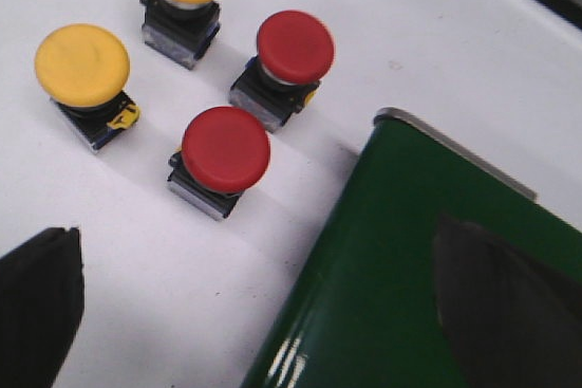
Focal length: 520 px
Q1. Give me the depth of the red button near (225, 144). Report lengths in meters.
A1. 0.216

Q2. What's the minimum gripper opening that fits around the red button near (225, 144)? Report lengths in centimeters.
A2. 3.7

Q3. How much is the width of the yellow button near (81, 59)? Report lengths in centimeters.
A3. 3.8

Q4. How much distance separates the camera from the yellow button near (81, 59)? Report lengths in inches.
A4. 8.6

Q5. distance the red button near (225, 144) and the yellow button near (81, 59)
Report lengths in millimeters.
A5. 70

